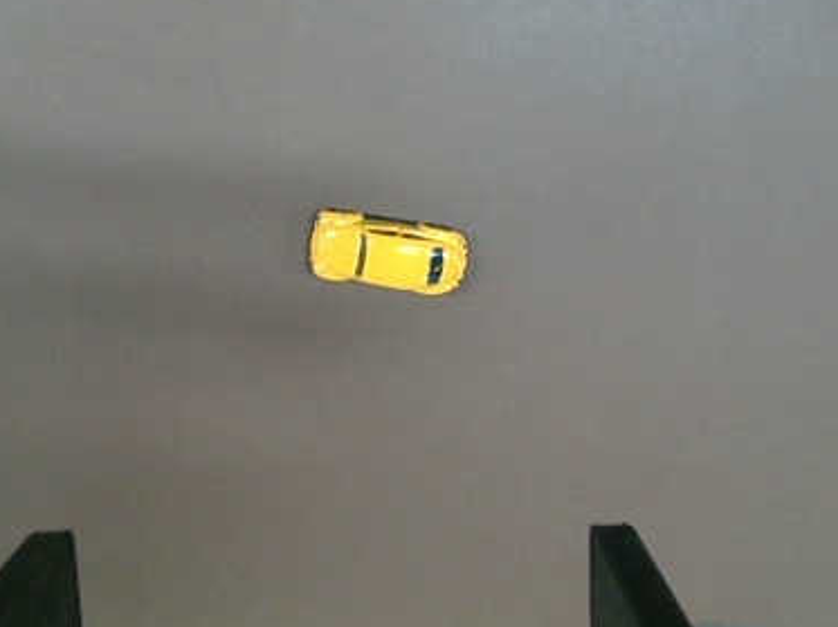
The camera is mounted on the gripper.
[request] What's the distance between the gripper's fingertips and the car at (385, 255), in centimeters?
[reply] 40.7 cm.
